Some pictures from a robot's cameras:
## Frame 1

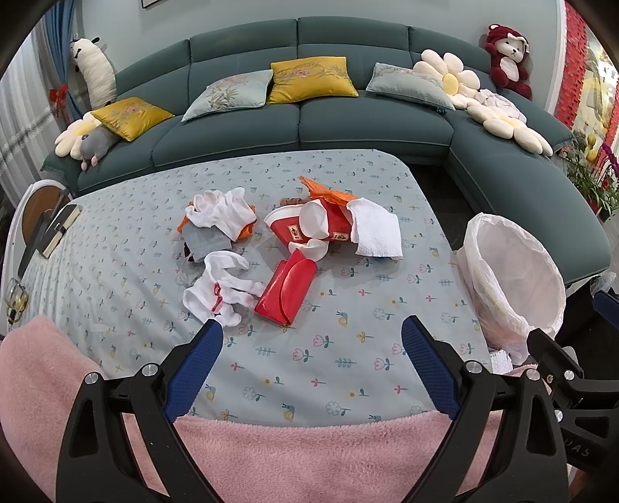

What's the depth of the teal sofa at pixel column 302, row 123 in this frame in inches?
34.3 in or so.
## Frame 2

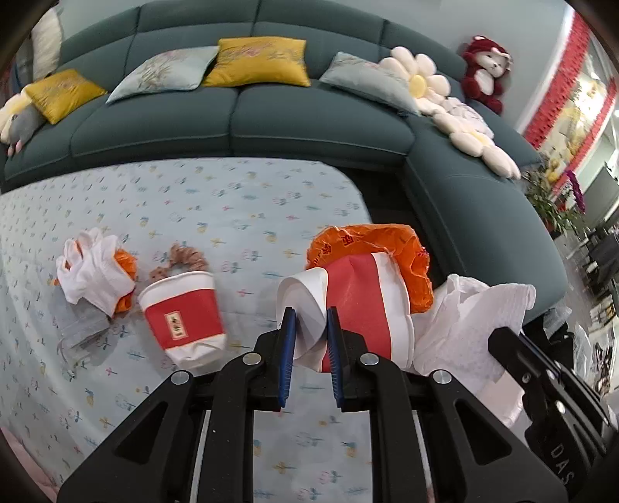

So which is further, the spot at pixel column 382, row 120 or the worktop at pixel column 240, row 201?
The spot at pixel column 382, row 120 is further away.
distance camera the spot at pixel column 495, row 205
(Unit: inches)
Depth: 23.7 in.
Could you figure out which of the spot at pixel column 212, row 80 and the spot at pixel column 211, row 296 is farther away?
Probably the spot at pixel column 212, row 80.
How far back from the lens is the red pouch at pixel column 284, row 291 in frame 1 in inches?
The red pouch at pixel column 284, row 291 in frame 1 sits about 11.2 in away.
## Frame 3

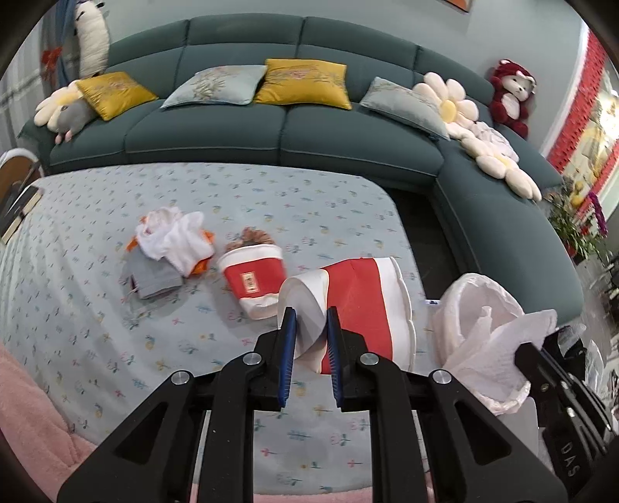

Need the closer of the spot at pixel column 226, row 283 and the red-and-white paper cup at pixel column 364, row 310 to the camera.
Going with the red-and-white paper cup at pixel column 364, row 310.
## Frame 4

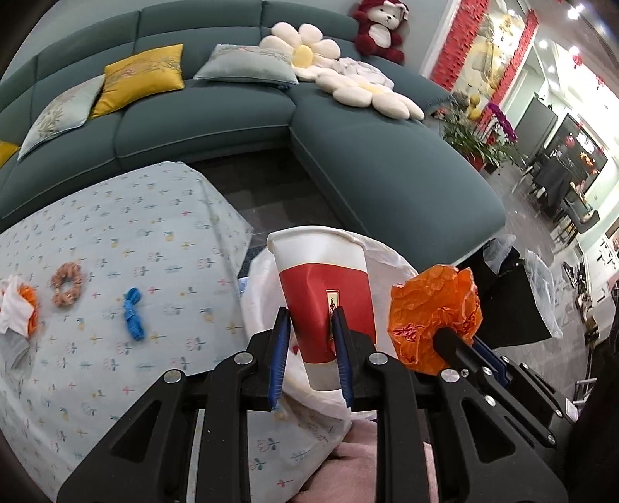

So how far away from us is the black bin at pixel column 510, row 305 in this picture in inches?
Roughly 24.2 in.
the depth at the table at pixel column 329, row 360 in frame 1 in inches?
Roughly 10.2 in from the viewpoint.
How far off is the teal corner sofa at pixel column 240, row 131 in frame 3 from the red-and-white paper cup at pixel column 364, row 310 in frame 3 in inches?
My estimate is 33.5 in.
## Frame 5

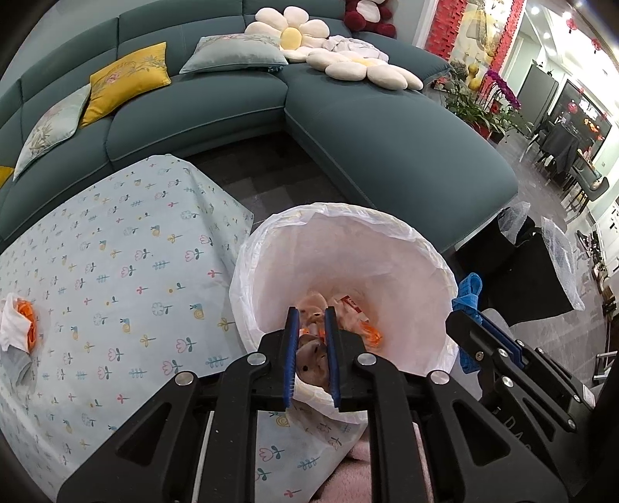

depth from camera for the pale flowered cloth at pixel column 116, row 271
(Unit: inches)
The depth is 9.2 in.
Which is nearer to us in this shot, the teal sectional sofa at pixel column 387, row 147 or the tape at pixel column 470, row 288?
It looks like the tape is nearer.
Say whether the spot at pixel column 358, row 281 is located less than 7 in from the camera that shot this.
no
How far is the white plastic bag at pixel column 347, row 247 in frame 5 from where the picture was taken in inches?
Its depth is about 14.1 in.
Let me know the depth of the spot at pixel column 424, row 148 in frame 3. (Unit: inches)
Around 34.1 in.
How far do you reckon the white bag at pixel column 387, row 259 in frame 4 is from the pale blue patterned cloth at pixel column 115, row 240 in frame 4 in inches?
About 16.5 in apart.
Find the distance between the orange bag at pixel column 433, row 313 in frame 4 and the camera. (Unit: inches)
Estimated at 5.4 in.
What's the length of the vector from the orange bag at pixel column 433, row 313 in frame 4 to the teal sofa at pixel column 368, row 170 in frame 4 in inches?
I get 21.4 in.
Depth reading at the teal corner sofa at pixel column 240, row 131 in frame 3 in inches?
30.7 in, roughly.
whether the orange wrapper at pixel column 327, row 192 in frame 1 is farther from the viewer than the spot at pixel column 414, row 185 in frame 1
no
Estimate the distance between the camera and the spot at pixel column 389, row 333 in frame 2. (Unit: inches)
I'd estimate 5.5 in.
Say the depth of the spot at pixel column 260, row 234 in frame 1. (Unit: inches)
Maybe 15.5 in.
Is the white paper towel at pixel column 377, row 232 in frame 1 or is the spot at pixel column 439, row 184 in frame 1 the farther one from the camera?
It would be the spot at pixel column 439, row 184 in frame 1.
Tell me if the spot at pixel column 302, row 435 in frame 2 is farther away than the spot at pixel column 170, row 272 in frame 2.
no
